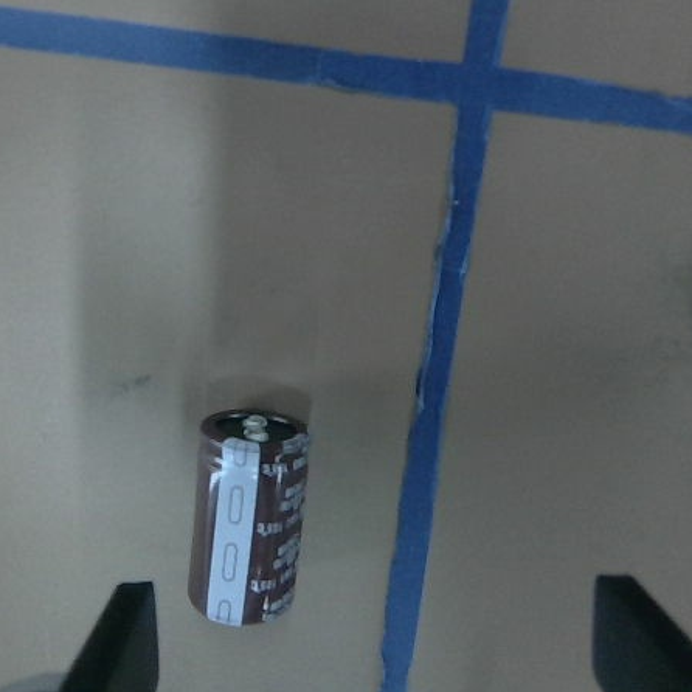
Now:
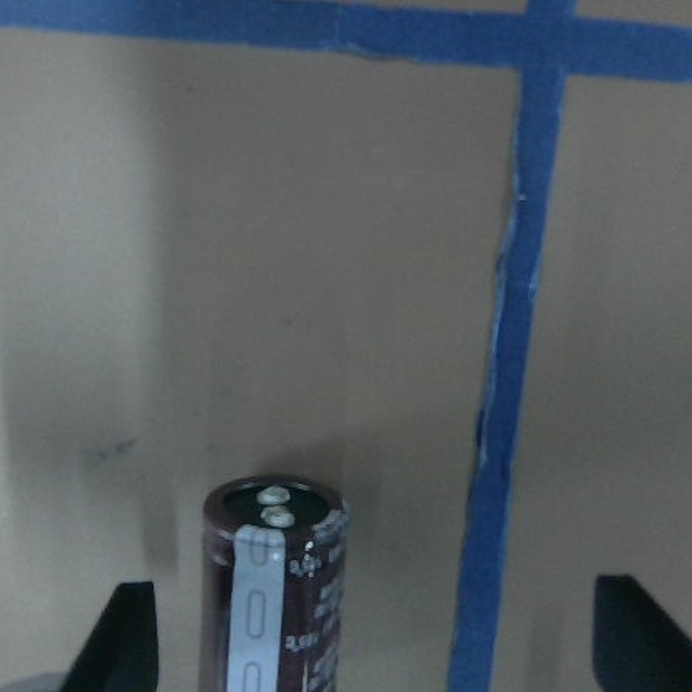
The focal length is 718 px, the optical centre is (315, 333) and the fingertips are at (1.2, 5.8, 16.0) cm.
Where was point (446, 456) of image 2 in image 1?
[391, 402]
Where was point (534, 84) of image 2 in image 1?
[467, 117]
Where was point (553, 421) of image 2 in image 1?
[476, 379]
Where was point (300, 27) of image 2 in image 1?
[290, 65]
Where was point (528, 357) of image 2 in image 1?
[458, 328]
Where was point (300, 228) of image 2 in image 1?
[285, 218]
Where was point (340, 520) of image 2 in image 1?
[304, 439]
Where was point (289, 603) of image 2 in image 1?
[261, 497]
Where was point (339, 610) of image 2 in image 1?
[300, 512]
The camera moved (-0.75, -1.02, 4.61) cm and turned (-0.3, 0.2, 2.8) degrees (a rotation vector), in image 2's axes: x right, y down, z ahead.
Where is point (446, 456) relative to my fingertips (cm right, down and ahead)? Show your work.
Same point in image 1: (391, 402)
Lens distortion: small
Corrected for the turn = (391, 402) rotated by (0.3, -0.2, -2.8) degrees = (392, 394)
Parallax in y = 394 - 456 = -62 px
Pixels from centre = 394 - 333 = 61 px
Depth = (focal length × move down - pixels from centre × move ahead) / parallax = (718 × (-1.02) - 61 × 4.61) / (-62) = (-732.36 - 281.21) / (-62) = -1013.57 / (-62) = 16.3 cm
Right of the camera = (x - centre x) × depth / focal length = (446 - 315) × 16.3 / 718 = 3.0 cm
Down from the camera = (y - centre y) × depth / focal length = (456 - 333) × 16.3 / 718 = 2.8 cm
Offset = (right, down, depth) - fingertips = (3.0, 2.8, 16.3) - (1.2, 5.8, 16.0) = (1.8, -3.0, 0.3) cm
If I closed now, would that point be between the fingertips? no
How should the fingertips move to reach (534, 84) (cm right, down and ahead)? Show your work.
Same point in image 1: (467, 117)
Lens distortion: small
Corrected for the turn = (467, 117) rotated by (0.3, -0.2, -2.8) degrees = (454, 106)
Parallax in x = 454 - 534 = -80 px
Pixels from centre = 454 - 315 = 139 px
Depth = (focal length × move right - pixels from centre × move ahead) / parallax = (718 × (-0.75) - 139 × 4.61) / (-80) = (-538.5 - 640.79) / (-80) = -1179.29 / (-80) = 14.7 cm
Right of the camera = (x - centre x) × depth / focal length = (534 - 315) × 14.7 / 718 = 4.5 cm
Down from the camera = (y - centre y) × depth / focal length = (84 - 333) × 14.7 / 718 = -5.1 cm
Offset = (right, down, depth) - fingertips = (4.5, -5.1, 14.7) - (1.2, 5.8, 16.0) = (3.3, -10.9, -1.3) cm
If I closed now, would that point be between the fingertips? no
